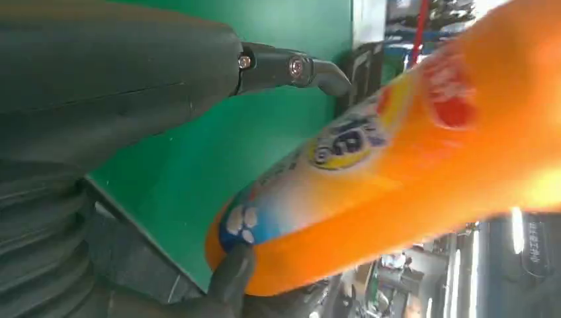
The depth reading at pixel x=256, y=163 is 51.1 cm.
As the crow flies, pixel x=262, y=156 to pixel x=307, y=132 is 21.3 cm.
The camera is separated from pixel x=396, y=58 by 275.8 cm.
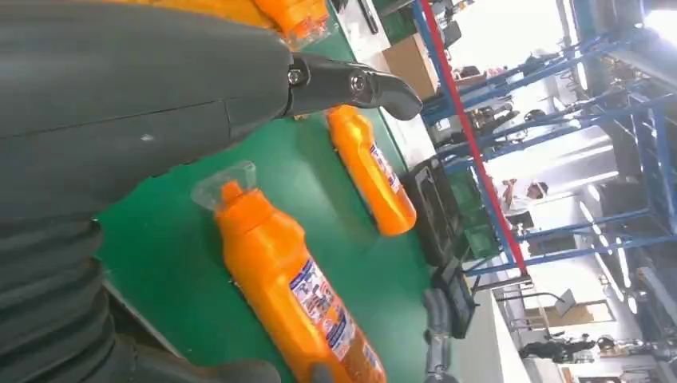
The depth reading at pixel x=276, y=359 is 34.9 cm.
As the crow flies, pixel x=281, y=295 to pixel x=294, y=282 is 1.8 cm.
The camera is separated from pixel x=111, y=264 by 24.1 cm.
